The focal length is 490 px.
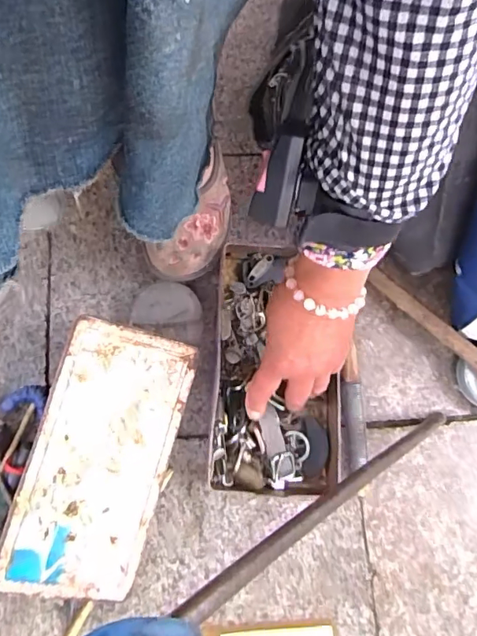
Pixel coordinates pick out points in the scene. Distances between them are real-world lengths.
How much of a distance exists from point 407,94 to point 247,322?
29.0cm

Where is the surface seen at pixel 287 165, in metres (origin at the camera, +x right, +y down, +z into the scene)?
(0.031, -0.098, 0.305)

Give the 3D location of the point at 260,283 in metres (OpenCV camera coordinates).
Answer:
(0.021, -0.036, 0.488)

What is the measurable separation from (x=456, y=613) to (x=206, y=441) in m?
0.27

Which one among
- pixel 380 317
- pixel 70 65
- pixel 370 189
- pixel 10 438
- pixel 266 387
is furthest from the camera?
pixel 380 317

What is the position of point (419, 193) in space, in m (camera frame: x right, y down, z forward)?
(0.103, -0.072, 0.278)

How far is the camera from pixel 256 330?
0.48 m

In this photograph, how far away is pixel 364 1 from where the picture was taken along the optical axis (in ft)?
0.65

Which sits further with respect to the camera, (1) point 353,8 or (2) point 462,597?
(2) point 462,597

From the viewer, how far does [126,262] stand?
49.7 centimetres

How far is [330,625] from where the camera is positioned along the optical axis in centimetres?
46.4

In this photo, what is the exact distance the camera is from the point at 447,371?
50.2 cm

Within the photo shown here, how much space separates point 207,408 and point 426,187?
0.982 feet

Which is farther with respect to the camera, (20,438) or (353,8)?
(20,438)

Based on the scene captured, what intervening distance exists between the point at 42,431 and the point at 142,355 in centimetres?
10.1

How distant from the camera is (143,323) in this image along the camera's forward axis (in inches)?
18.13

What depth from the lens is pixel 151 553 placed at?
0.46 meters

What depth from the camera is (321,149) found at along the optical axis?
10.94 inches

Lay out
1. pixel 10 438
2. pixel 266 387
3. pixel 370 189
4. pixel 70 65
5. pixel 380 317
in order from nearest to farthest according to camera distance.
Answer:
pixel 70 65, pixel 370 189, pixel 266 387, pixel 10 438, pixel 380 317

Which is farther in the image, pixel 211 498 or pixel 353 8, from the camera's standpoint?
pixel 211 498

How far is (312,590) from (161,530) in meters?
0.14

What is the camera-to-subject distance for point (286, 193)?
0.32m

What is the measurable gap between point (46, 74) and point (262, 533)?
42.8 cm
